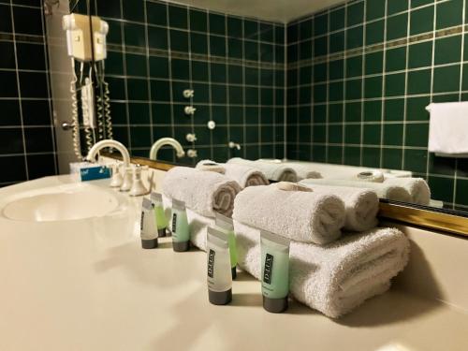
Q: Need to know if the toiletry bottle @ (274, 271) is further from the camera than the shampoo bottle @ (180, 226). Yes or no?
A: no
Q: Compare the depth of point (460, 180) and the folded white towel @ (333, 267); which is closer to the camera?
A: folded white towel @ (333, 267)
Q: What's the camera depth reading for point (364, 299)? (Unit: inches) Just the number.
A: 23.0
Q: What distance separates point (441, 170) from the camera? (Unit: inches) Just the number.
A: 25.7
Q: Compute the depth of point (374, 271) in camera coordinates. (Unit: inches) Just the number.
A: 22.6
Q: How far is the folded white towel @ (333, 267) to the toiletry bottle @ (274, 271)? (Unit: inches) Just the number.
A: 2.7
